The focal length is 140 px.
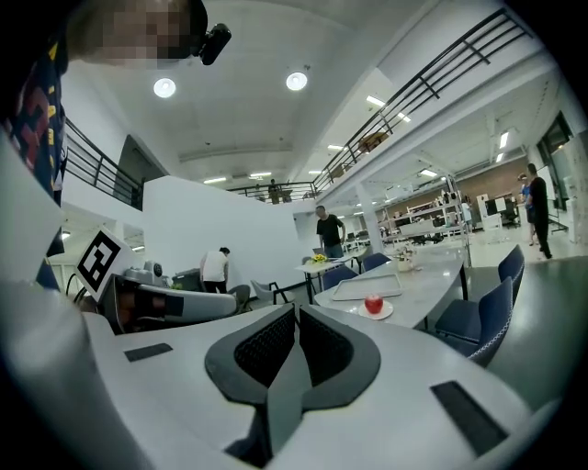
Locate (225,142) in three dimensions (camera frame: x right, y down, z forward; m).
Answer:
(-2.642, -3.673, 4.359)

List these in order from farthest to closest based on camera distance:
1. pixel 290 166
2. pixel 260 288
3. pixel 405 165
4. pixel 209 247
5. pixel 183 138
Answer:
pixel 290 166
pixel 183 138
pixel 405 165
pixel 209 247
pixel 260 288

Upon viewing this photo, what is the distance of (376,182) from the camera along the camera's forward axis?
161.22 inches

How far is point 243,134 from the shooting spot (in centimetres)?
424.4

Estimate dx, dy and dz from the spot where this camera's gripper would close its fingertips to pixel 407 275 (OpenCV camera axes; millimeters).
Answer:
(740, 188, 640)

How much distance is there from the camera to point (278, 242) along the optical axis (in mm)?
3310

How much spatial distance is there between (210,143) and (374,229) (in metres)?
6.250

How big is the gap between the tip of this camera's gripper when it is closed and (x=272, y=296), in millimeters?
1615

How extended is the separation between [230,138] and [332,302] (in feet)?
19.642

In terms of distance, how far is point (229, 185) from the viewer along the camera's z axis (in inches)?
251.42

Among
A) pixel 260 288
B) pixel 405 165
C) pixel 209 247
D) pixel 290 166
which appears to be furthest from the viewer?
pixel 290 166

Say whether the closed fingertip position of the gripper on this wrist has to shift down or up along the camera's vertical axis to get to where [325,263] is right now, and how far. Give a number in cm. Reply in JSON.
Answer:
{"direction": "down", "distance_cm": 28.9}

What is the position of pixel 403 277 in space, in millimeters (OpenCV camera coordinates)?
(698, 249, 742)

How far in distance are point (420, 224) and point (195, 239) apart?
14.367 ft

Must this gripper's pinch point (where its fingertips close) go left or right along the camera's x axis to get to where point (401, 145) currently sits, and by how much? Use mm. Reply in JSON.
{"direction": "right", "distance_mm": 2076}

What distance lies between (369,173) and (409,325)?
3521 millimetres

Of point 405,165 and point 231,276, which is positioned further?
point 405,165

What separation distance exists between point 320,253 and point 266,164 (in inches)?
228.65

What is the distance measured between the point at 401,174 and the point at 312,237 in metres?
4.053

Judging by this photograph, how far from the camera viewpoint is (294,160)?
592.0 centimetres

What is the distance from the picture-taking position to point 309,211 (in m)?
5.355

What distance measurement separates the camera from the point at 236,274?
8.351 ft

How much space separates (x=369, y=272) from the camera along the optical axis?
1.065 meters

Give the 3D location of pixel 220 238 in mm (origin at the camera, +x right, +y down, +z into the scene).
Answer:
(-1473, -14, 2580)

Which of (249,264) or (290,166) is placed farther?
(290,166)

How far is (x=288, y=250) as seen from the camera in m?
3.428

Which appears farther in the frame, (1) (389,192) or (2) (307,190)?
(2) (307,190)
